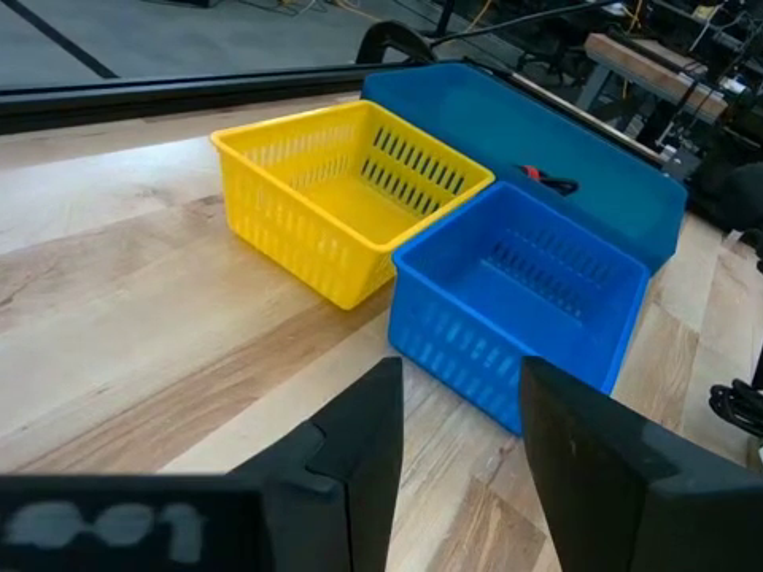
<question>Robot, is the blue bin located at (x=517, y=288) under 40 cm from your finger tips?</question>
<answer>yes</answer>
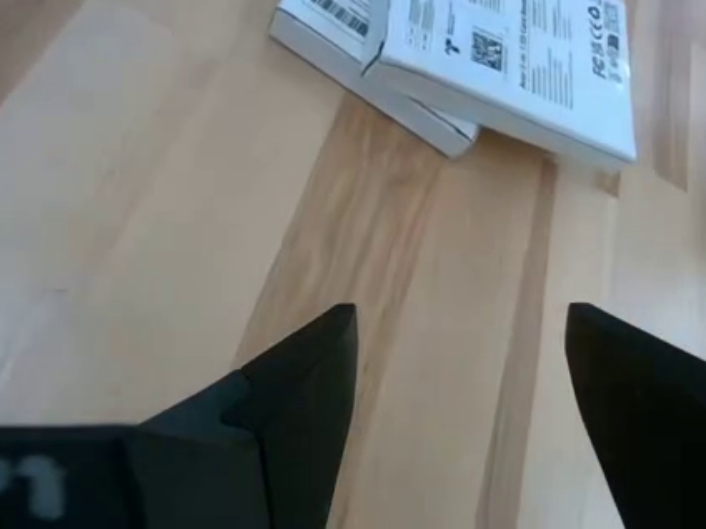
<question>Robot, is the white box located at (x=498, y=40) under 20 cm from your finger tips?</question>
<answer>yes</answer>
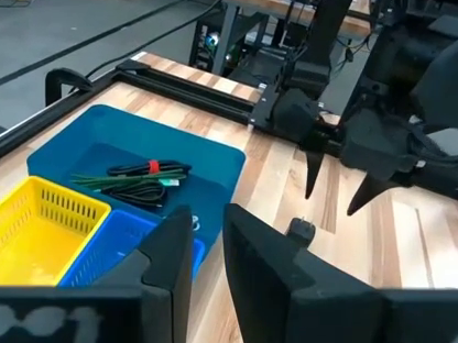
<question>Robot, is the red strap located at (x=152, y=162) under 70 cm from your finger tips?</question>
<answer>yes</answer>
